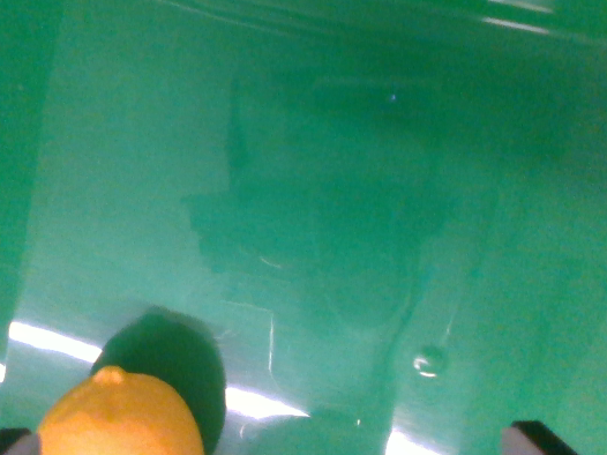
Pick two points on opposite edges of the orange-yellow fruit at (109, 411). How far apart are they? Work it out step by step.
Actual size: about 4.2 cm
Edge pixels: (50, 411), (189, 411)
Size in pixels = 189 - 50 = 139 px
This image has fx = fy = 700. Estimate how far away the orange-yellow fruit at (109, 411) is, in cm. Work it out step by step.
Depth = focal length * actual size / size in pixels = 700 * 4.2 / 139 = 21.2 cm
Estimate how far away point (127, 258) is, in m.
0.25
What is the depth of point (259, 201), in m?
0.24
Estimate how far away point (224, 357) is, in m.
0.25
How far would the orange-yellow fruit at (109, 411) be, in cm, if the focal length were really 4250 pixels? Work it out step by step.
Depth = focal length * actual size / size in pixels = 4250 * 4.2 / 139 = 128.4 cm
